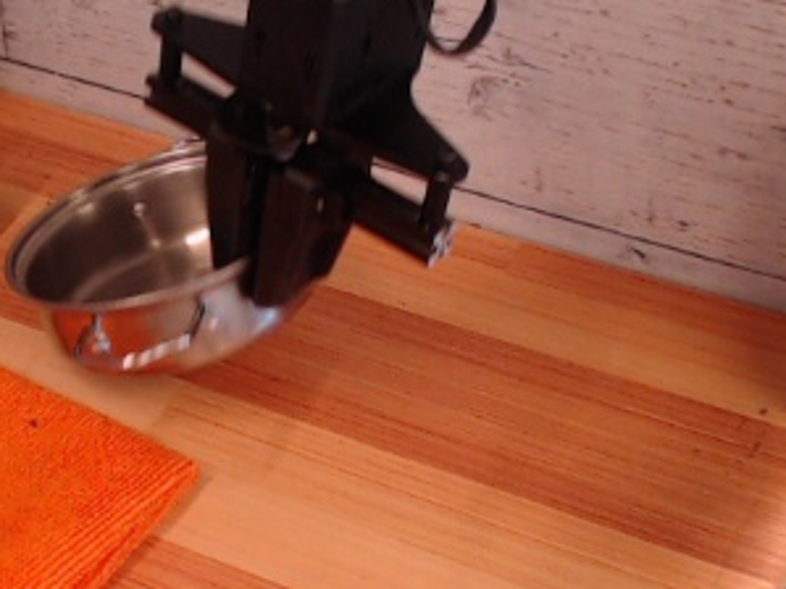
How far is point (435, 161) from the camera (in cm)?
40.0
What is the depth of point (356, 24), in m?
0.40
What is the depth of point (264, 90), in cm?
41.6
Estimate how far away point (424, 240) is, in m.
0.41
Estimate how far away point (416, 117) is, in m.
0.41
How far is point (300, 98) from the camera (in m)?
0.41
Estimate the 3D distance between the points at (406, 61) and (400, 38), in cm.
1.0
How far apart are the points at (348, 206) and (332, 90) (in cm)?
3.3
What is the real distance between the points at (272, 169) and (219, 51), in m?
0.04
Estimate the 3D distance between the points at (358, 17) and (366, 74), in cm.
2.2
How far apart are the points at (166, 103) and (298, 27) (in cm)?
6.6
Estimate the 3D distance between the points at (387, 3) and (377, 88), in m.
0.03
